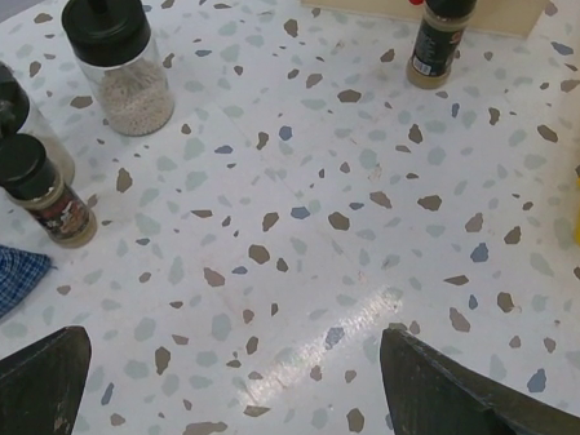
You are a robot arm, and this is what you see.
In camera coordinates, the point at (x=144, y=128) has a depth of 45cm.
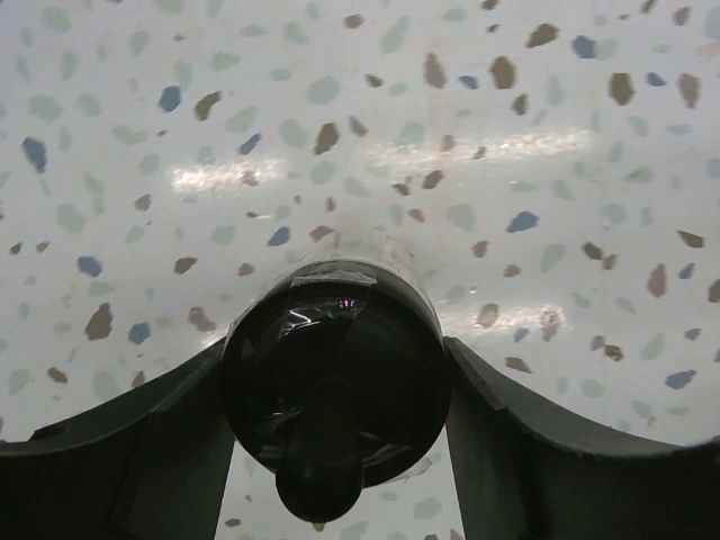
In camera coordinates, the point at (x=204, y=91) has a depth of 26cm.
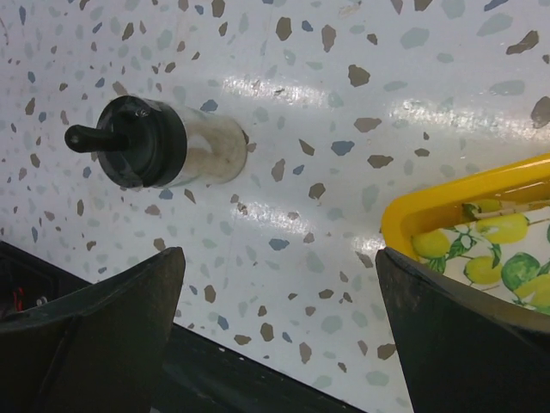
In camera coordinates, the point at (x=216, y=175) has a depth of 29cm.
